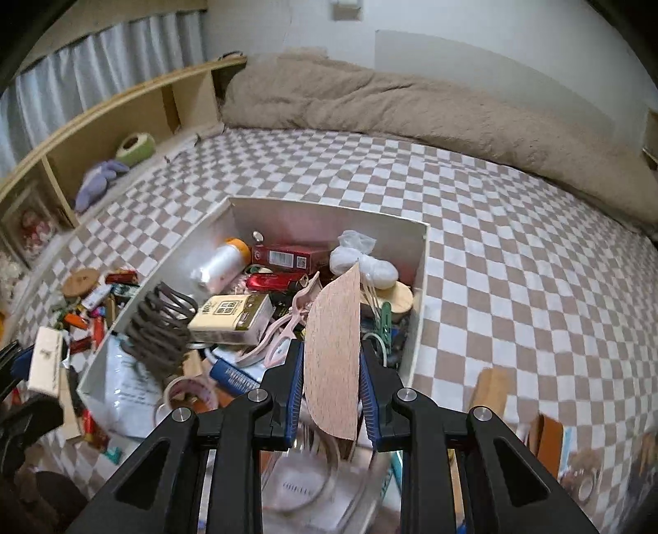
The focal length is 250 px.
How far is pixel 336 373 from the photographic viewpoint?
10.1 cm

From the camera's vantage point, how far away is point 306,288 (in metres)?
0.24

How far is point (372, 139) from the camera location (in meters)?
0.69

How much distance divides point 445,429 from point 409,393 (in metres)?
0.02

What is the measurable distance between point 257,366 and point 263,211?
0.646 ft

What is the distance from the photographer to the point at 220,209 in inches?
11.87

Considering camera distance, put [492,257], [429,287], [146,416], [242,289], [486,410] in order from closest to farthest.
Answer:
1. [486,410]
2. [146,416]
3. [242,289]
4. [429,287]
5. [492,257]

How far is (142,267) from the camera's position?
0.38m

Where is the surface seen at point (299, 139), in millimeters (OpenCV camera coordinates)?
(-102, -452, 708)

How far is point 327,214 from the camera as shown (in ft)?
0.94

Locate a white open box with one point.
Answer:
[419,263]

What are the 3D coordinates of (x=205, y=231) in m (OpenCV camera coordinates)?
(-0.158, -0.064, 0.286)

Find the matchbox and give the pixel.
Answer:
(45,362)

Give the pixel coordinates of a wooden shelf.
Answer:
[102,123]

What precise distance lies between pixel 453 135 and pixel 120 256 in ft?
3.03

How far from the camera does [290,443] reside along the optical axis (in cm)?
6.4

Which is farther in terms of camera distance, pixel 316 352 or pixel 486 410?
pixel 316 352

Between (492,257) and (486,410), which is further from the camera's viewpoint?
(492,257)

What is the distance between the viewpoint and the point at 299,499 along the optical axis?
0.441 feet

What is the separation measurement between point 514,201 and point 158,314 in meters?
0.71
